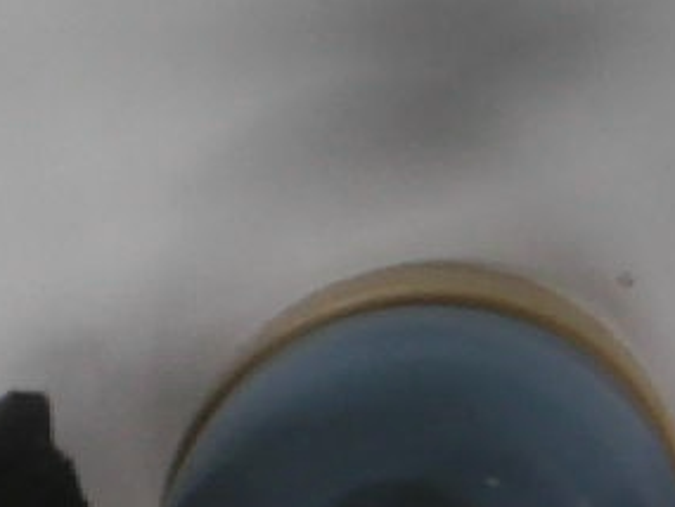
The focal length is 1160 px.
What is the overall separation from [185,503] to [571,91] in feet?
0.221

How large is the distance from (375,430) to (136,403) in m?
0.048

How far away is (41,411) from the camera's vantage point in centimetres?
10.4

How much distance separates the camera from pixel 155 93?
0.149 meters

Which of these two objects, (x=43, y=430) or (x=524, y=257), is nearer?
(x=43, y=430)

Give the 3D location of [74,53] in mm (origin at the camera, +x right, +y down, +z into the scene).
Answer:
(-32, -25, 150)

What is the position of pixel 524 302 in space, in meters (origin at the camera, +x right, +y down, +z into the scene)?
(0.022, 0.006, 0.135)

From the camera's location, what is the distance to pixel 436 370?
0.118 m

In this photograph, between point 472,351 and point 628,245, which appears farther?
point 628,245

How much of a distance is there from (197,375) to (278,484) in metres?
0.039

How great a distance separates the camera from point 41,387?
154 mm

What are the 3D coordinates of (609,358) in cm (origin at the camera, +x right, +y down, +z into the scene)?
(3.2, 1.3, 13.5)

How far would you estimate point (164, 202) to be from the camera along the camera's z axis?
0.493 feet

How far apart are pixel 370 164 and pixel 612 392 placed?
4.3cm

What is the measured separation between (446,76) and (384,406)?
0.048 m

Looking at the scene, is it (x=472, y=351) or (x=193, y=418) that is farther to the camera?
(x=193, y=418)

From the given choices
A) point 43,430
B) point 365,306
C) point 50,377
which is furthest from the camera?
point 50,377

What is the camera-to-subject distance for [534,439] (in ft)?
0.376

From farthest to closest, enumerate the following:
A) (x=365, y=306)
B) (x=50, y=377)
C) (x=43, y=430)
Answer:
1. (x=50, y=377)
2. (x=365, y=306)
3. (x=43, y=430)

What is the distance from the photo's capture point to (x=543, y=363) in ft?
0.395

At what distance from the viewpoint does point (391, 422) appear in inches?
4.53

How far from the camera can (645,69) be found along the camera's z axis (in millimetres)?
142
